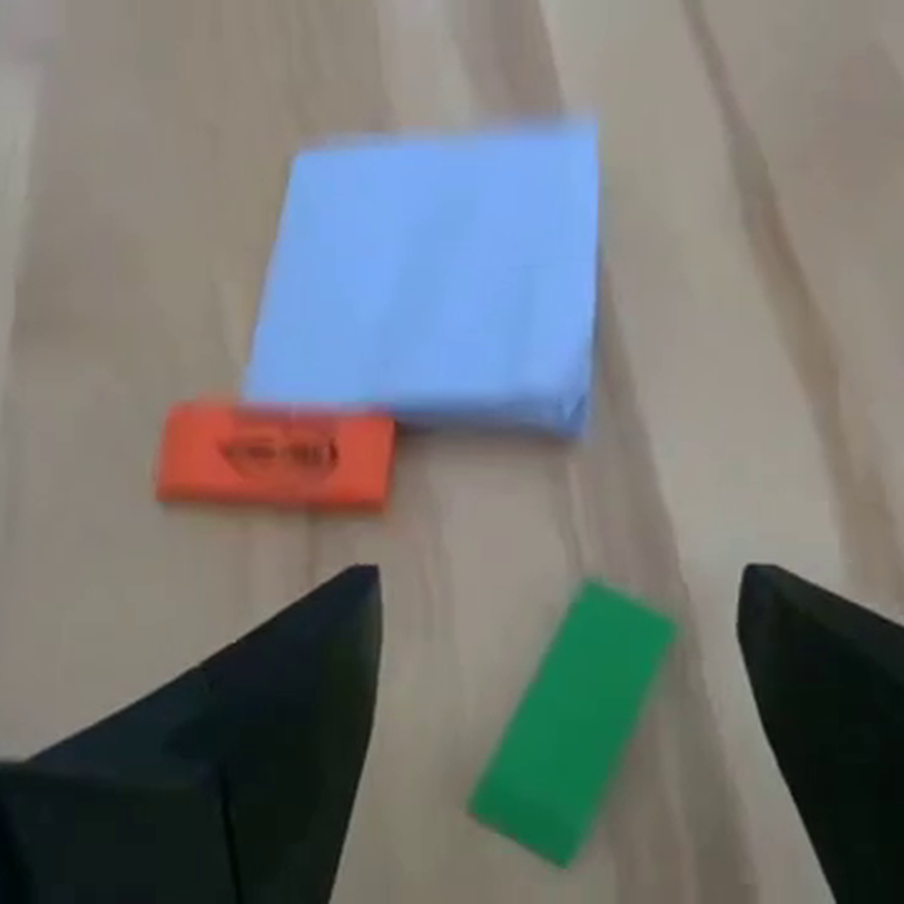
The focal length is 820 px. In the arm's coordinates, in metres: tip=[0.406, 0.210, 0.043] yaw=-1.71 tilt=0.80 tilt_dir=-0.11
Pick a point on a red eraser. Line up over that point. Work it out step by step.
Red eraser: pixel (277, 458)
Going straight down, the gripper lands at: (546, 660)
Error right in the picture ≈ -0.054 m
Error up in the picture ≈ 0.040 m
Picture right, in the arm's axes = (cos(yaw), sin(yaw)) = (cos(-1.71), sin(-1.71)) = (-0.139, -0.990)
Picture up, in the arm's axes = (-sin(yaw), cos(yaw)) = (0.990, -0.139)
Move = error right × picture right + error up × picture up = -0.054 × (-0.139, -0.990) + 0.040 × (0.990, -0.139) = (0.047, 0.048) m
New position = tip + move = (0.406, 0.210) + (0.047, 0.048) = (0.453, 0.258) m
Distance to move = √(0.047² + 0.048²) = 0.067 m
Lined up already (within 0.02 m)? 0.067 ≥ 0.02, so no
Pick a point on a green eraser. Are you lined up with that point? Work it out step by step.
Green eraser: pixel (571, 716)
Going straight down, the gripper lands at: (546, 660)
Error right in the picture ≈ 0.004 m
Error up in the picture ≈ -0.010 m
Picture right, in the arm's axes = (cos(yaw), sin(yaw)) = (cos(-1.71), sin(-1.71)) = (-0.139, -0.990)
Picture up, in the arm's axes = (-sin(yaw), cos(yaw)) = (0.990, -0.139)
Move = error right × picture right + error up × picture up = 0.004 × (-0.139, -0.990) + (-0.010) × (0.990, -0.139) = (-0.010, -0.003) m
New position = tip + move = (0.406, 0.210) + (-0.010, -0.003) = (0.396, 0.207) m
Distance to move = √((-0.010)² + (-0.003)²) = 0.010 m
Lined up (within 0.02 m)? 0.010 < 0.02, so yes
